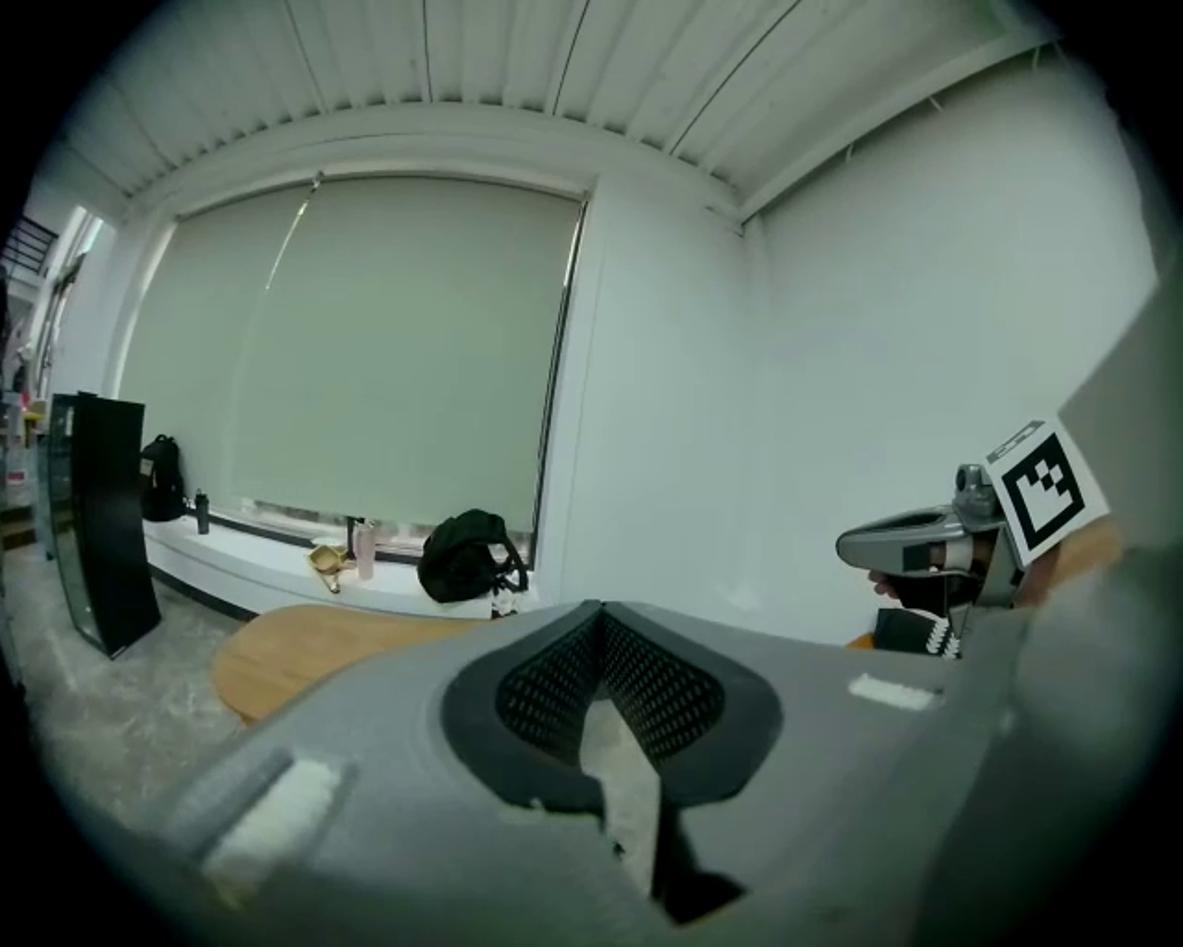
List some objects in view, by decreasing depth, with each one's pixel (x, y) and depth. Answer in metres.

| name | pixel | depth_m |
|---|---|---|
| black backpack | [455, 563] | 0.987 |
| pink water bottle | [365, 533] | 0.977 |

